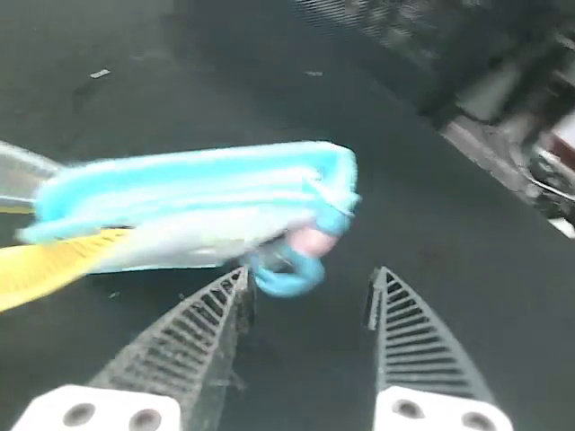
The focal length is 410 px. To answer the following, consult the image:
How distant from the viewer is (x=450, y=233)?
0.423 m

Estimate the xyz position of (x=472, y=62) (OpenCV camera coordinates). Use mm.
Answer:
(213, -167, 461)

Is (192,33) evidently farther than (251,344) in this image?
Yes

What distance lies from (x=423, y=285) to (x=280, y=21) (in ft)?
1.196

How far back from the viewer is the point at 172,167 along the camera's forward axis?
0.198 meters

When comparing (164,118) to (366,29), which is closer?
(164,118)

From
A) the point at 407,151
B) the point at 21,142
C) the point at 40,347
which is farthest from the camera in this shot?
the point at 407,151

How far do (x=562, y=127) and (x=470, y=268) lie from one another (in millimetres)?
1345

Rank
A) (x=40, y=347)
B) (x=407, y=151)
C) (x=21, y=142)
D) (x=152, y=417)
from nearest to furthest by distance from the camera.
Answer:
(x=152, y=417) < (x=40, y=347) < (x=21, y=142) < (x=407, y=151)

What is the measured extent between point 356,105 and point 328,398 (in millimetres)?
317

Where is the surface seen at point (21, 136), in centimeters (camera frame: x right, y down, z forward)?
(-23.7, -6.7, 37.1)

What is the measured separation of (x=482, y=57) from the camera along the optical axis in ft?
1.476

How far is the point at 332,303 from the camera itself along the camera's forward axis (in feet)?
1.188

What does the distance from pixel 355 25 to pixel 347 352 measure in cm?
40.8

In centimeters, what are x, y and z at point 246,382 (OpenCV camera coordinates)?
(-2.8, 13.4, 31.8)

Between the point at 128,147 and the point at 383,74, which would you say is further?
the point at 383,74

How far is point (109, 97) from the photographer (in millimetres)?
411

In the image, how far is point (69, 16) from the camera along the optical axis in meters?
0.449

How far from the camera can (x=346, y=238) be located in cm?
39.4

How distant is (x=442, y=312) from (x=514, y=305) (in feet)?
0.261

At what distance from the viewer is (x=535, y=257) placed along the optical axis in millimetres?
432

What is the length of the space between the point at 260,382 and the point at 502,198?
1.093ft

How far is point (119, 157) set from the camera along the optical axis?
381mm
